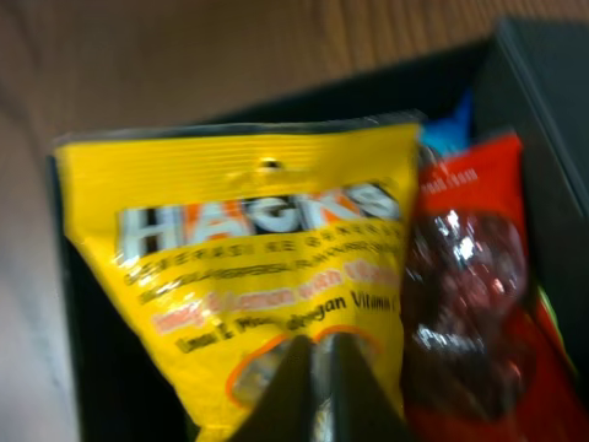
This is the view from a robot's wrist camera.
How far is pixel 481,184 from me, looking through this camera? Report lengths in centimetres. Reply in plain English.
The range from the camera to pixel 481,184 is 14 cm.
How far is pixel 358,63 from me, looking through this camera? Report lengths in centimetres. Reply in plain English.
The range from the camera to pixel 358,63 is 24 cm.
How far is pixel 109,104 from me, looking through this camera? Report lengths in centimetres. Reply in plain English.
The range from the camera to pixel 109,104 is 26 cm.
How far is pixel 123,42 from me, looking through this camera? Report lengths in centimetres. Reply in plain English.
The range from the camera to pixel 123,42 is 27 cm.
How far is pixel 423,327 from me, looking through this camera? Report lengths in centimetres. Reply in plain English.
The range from the camera to pixel 423,327 is 14 cm.
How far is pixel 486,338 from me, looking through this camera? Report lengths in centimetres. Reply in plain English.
The range from the camera to pixel 486,338 is 14 cm.
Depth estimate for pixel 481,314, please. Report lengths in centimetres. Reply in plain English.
The scene depth at pixel 481,314 is 14 cm.
